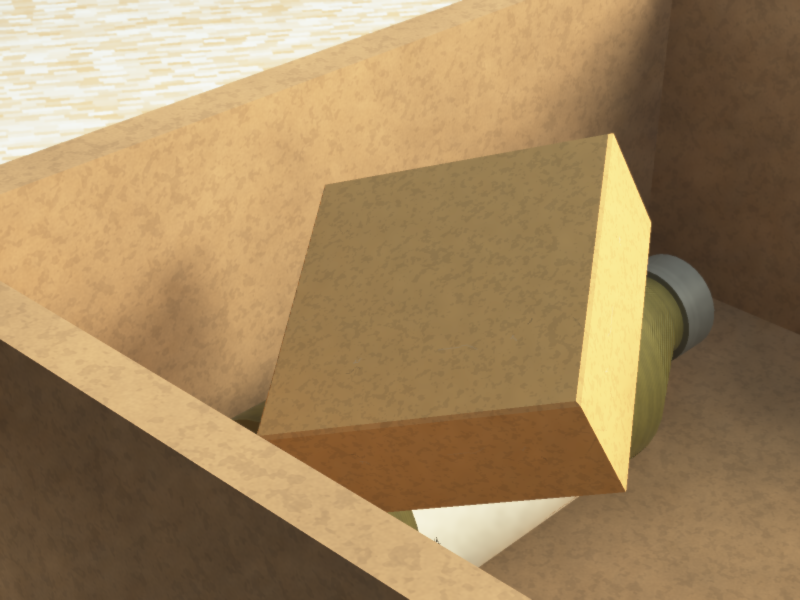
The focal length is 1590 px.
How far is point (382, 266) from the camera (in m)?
0.34
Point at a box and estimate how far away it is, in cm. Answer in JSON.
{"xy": [469, 331], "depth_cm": 32.2}
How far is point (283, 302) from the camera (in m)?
0.42
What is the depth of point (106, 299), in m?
0.38
